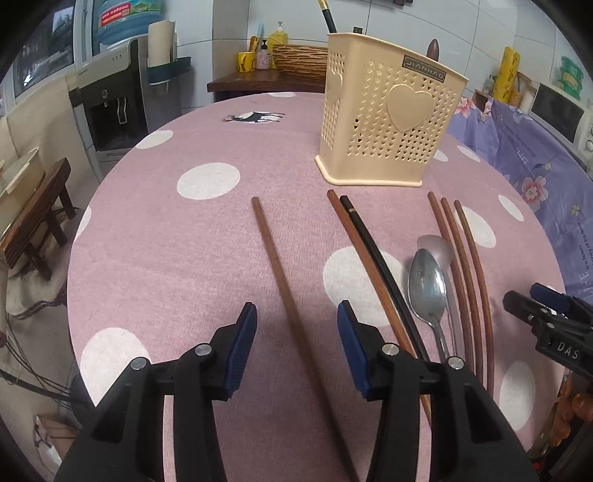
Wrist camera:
- hey which is further back, the spot at 479,311 or the spot at 211,369
- Probably the spot at 479,311.
- Distance from the spot at 118,350 to the spot at 479,311? Use cm.
- Looks like 28.3 centimetres.
- Using depth, how far is the spot at 164,192 from the spot at 467,183? Use cm.
- Estimated: 43.5 centimetres.
- Is the spot at 467,183 more distant from the camera than 13 centimetres?
- yes
- Determine the distance from the spot at 160,373 to the spot at 211,369. Use cm.
- roughly 2.1 centimetres
- Figure out the depth difference between the spot at 201,317 and the closer spot at 160,373
Use cm.
- Estimated 7.0 centimetres.
